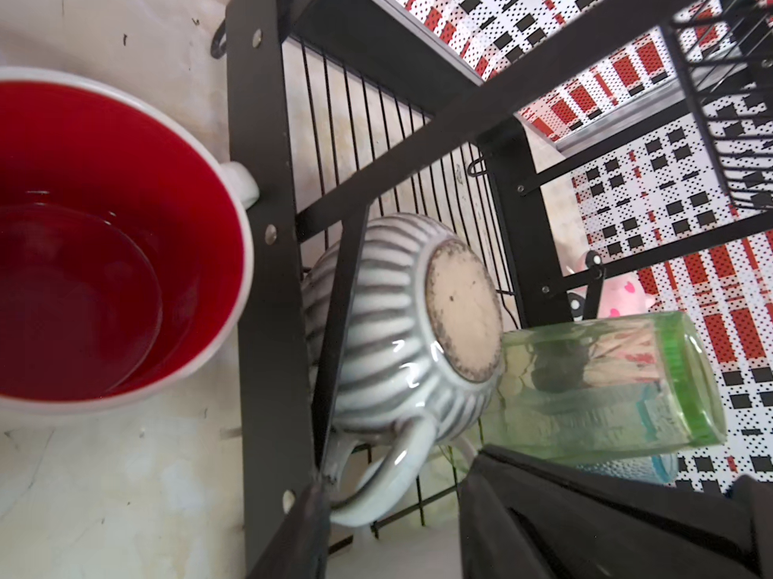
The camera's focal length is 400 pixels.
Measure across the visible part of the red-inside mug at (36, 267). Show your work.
Real span ~ 8.0 cm
Endpoints: (36, 69), (36, 423)
Span in the image = 423 - 69 = 354 px
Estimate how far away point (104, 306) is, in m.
0.161
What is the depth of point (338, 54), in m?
0.285
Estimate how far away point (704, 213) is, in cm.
62.5
